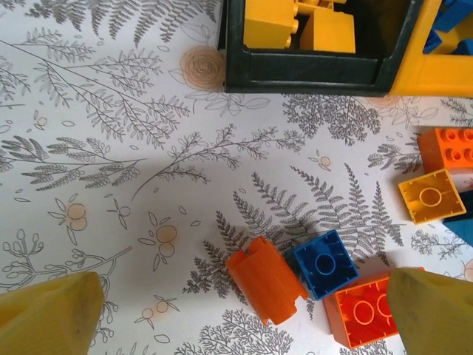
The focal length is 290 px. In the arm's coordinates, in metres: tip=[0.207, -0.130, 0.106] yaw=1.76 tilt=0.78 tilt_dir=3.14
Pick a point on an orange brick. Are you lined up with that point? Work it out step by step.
Orange brick: pixel (266, 281)
Where the gripper would land, going straight down: (216, 277)
Gap right in the image ≈ 0.025 m
Gap up in the image ≈ -0.002 m
Image right, in the arm's axes = (cos(yaw), sin(yaw)) = (cos(1.76), sin(1.76)) = (-0.188, 0.982)
Image up, in the arm's axes = (-sin(yaw), cos(yaw)) = (-0.982, -0.188)
Move = gap right × image right + gap up × image up = 0.025 × (-0.188, 0.982) + (-0.002) × (-0.982, -0.188) = (-0.003, 0.025) m
Target = tip + move = (0.207, -0.130) + (-0.003, 0.025) = (0.204, -0.105) m
Length of the move = √((-0.003)² + 0.025²) = 0.025 m
Lined up (within 0.02 m)? 0.025 ≥ 0.02, so no
